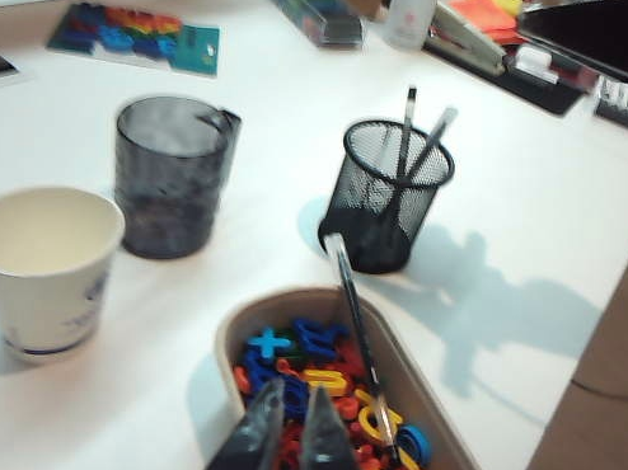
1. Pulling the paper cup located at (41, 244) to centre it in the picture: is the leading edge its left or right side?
Right.
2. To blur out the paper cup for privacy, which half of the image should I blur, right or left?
Left.
